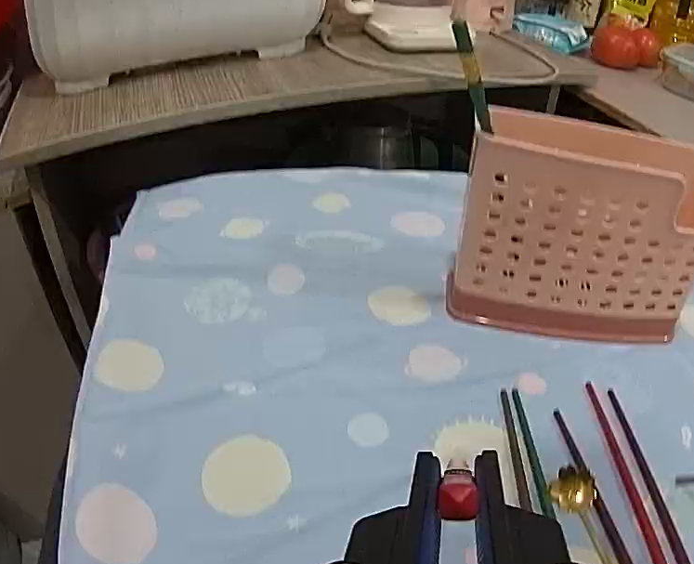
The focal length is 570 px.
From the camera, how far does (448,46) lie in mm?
754

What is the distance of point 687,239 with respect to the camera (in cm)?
34.1

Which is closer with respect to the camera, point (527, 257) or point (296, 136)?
point (527, 257)

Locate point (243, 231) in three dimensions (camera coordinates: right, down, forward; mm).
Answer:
(-92, -45, 502)

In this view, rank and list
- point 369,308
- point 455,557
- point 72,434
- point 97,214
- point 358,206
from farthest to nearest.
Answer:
1. point 97,214
2. point 358,206
3. point 369,308
4. point 72,434
5. point 455,557

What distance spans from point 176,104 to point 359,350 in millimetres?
373

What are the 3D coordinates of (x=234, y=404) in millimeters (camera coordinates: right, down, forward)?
(-72, 76, 351)

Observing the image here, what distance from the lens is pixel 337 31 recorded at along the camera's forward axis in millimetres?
803

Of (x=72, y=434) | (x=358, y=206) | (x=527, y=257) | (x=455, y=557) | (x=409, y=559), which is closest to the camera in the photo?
(x=409, y=559)

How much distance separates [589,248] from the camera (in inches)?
14.12

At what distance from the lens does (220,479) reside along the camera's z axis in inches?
12.11

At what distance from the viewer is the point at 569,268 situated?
0.37 metres

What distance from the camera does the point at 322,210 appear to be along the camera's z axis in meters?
0.53

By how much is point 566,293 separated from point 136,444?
305 mm

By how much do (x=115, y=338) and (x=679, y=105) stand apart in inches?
33.24

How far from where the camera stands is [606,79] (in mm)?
824

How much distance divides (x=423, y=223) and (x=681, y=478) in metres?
0.31

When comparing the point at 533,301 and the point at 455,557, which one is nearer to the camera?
the point at 455,557

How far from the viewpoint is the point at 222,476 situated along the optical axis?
0.31 meters

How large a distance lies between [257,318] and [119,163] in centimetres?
35.0

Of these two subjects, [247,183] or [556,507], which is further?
[247,183]

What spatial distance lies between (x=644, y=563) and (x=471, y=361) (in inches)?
7.03

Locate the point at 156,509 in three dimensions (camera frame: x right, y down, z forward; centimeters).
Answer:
(-11.1, 12.3, 29.0)
